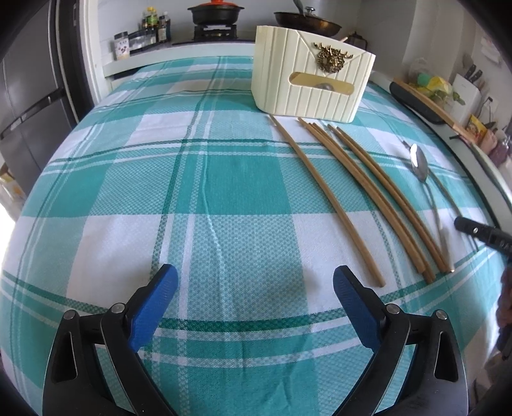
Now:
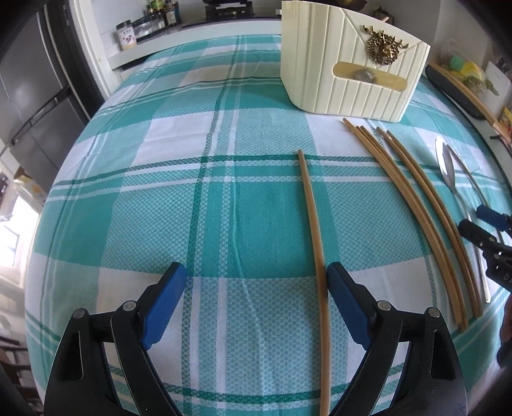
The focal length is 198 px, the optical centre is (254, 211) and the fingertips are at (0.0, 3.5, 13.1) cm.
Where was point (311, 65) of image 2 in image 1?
[272, 75]
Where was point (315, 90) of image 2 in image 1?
[275, 94]
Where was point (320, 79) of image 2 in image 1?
[279, 86]
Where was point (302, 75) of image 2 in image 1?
[265, 83]
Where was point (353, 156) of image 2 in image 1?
[304, 142]
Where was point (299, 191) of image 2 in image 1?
[256, 161]
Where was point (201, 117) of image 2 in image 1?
[183, 115]
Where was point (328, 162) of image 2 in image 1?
[281, 144]
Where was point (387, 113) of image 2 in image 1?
[337, 114]
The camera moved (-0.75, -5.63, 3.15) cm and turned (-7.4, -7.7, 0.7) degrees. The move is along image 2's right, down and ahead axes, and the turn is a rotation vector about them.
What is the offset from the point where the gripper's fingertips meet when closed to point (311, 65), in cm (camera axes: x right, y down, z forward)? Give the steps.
Match in image 1: (272, 75)
Lens distortion: large, but it has little effect on this depth
Without the rotation = (272, 75) rotated by (7.4, 7.7, -0.7) degrees = (301, 29)
Shift in y = 29 - 65 = -36 px
Pixels from centre = 29 - 211 = -182 px
Depth = (focal length * move down - pixels from centre * move ahead) / shift = (198 * (-5.63) - (-182) * 3.15) / (-36) = (-1114.74 - (-573.3)) / (-36) = -541.44 / (-36) = 15.0 cm
Right of the camera ~ 5.6 cm
Down from the camera ~ -14.5 cm
From the fingertips = (right, down, depth) - fingertips = (5.6, -14.5, 15.0) - (0.0, 3.5, 13.1) = (5.6, -18.0, 1.9) cm
Between the fingers? no
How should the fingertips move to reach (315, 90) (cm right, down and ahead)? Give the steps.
Match in image 1: (275, 94)
Lens distortion: large, but it has little effect on this depth
Without the rotation = (275, 94) rotated by (7.4, 7.7, -0.7) degrees = (304, 52)
Shift in y = 52 - 90 = -38 px
Pixels from centre = 52 - 211 = -159 px
Depth = (focal length * move down - pixels from centre * move ahead) / shift = (198 * (-5.63) - (-159) * 3.15) / (-38) = (-1114.74 - (-500.85)) / (-38) = -613.89 / (-38) = 16.2 cm
Right of the camera ~ 6.1 cm
Down from the camera ~ -12.0 cm
From the fingertips = (right, down, depth) - fingertips = (6.1, -12.0, 16.2) - (0.0, 3.5, 13.1) = (6.1, -15.5, 3.1) cm
Between the fingers? no
